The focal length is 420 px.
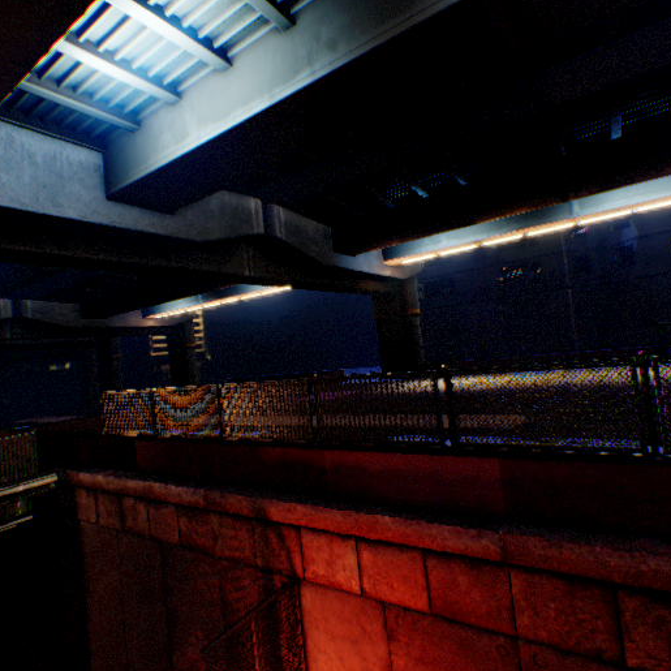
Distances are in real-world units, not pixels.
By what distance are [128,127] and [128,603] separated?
40.4 ft

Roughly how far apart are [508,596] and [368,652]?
9.28ft

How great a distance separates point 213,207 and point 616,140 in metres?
14.4

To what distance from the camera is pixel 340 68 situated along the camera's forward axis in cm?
741

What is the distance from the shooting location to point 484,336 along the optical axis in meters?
37.5

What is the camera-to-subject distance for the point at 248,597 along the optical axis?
27.9 feet

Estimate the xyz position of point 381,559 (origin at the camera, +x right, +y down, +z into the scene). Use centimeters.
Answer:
(74, 356, 667)

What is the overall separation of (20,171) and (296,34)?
7.50 m

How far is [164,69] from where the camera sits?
9.32 meters

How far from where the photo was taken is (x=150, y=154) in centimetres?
1071

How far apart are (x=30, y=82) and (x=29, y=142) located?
1.96 m

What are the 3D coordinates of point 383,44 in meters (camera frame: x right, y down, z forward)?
(0.83, -4.90, 6.92)

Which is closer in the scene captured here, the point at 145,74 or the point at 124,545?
the point at 145,74

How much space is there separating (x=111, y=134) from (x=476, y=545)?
1311cm

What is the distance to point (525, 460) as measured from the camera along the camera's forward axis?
5574 millimetres

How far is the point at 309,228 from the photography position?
1968cm

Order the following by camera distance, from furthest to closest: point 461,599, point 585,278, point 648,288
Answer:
point 585,278, point 648,288, point 461,599

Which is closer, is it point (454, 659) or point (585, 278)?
point (454, 659)

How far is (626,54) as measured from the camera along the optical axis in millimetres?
11177

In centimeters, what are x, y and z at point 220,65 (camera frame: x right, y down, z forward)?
(-241, -573, 882)

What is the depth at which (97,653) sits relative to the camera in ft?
39.7

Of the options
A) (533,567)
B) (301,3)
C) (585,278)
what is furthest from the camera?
(585,278)

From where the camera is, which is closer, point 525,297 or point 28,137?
point 28,137
